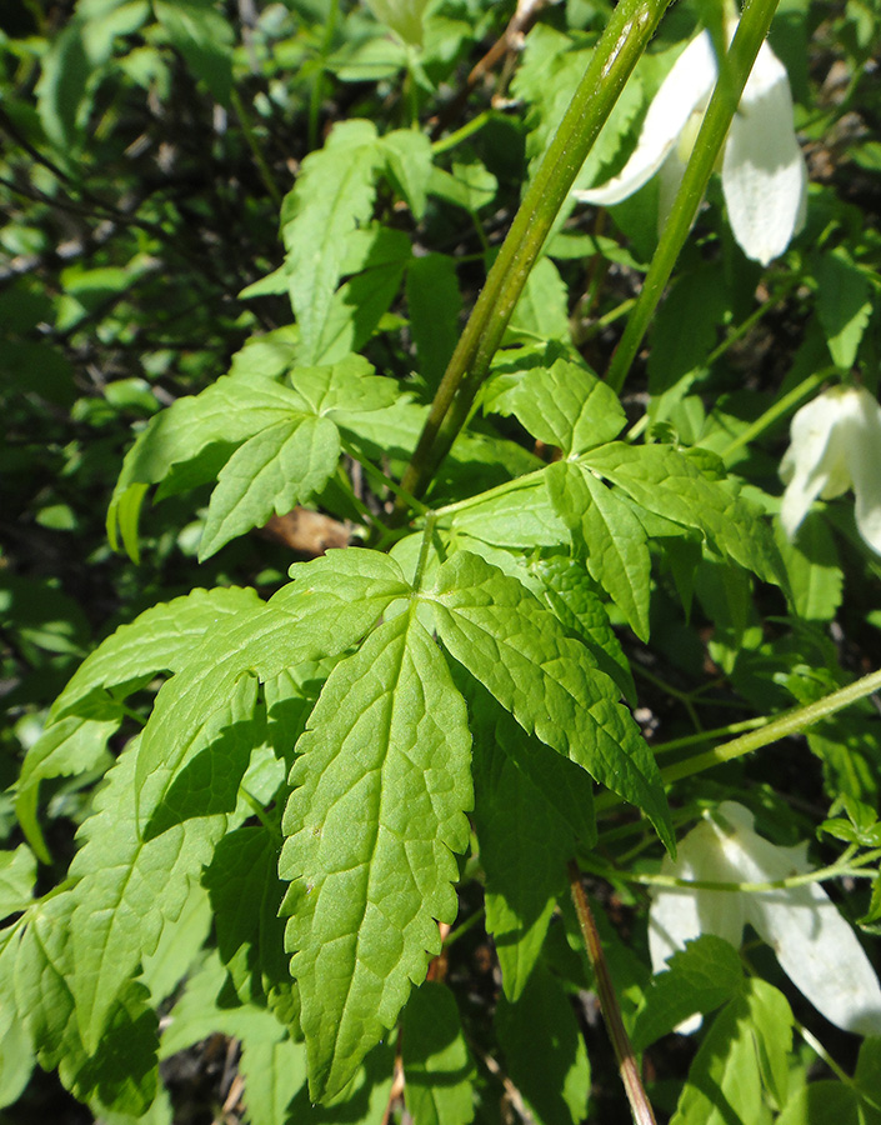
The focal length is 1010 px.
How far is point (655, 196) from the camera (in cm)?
18.5
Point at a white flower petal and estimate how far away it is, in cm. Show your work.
Location: (765, 164)
Endpoints: (762, 264), (765, 44)
Span in pixels = sqrt((765 - 762)**2 + (264 - 44)**2) = 220 px
Real span ~ 3.9 cm
Depth = focal length * real span / span in pixels = 1010 * 3.9 / 220 = 17.9 cm
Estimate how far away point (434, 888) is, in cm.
11.0
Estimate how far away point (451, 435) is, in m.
0.157
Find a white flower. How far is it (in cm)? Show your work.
Location: (744, 154)
Endpoints: (661, 86), (801, 226)
Span in pixels = sqrt((801 - 661)**2 + (226 - 86)**2) = 198 px
Real span ~ 3.5 cm
Depth = focal length * real span / span in pixels = 1010 * 3.5 / 198 = 17.9 cm
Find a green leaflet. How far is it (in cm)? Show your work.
Location: (373, 843)
Endpoints: (331, 1094), (410, 610)
Span in pixels = sqrt((410 - 331)**2 + (1094 - 610)**2) = 490 px
Real span ~ 5.4 cm
Depth = focal length * real span / span in pixels = 1010 * 5.4 / 490 = 11.1 cm
